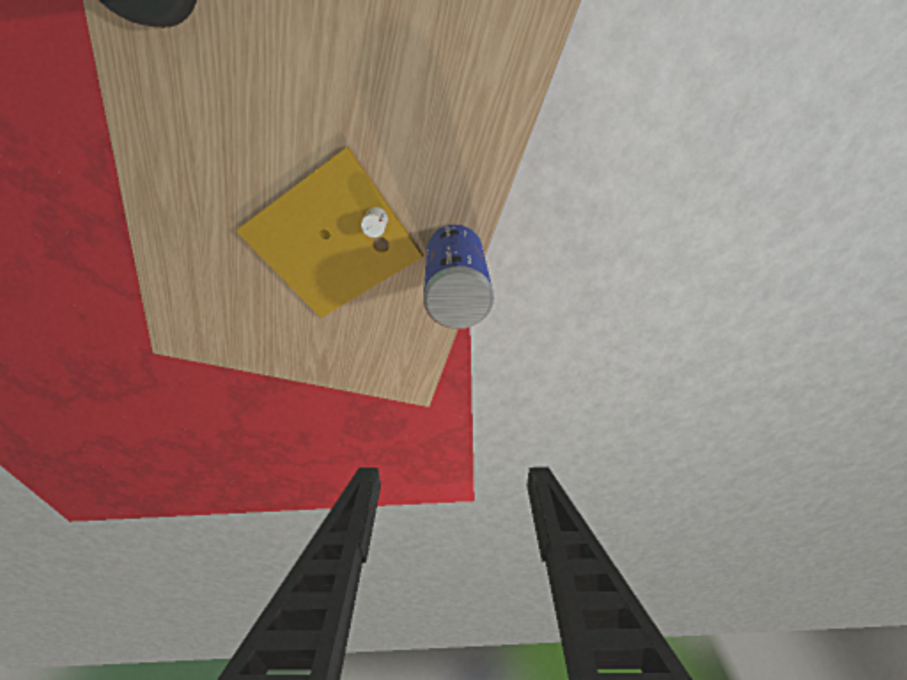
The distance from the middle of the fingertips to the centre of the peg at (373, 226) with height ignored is 81mm.
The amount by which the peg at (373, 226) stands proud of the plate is 27mm.
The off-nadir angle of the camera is 36 degrees.
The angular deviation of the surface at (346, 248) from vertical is 90 degrees.
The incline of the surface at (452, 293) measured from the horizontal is 0 degrees.
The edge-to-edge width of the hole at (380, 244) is 19mm.
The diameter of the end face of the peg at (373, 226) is 23mm.
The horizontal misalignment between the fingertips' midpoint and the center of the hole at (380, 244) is 95mm.
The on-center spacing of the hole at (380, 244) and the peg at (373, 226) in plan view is 30mm.
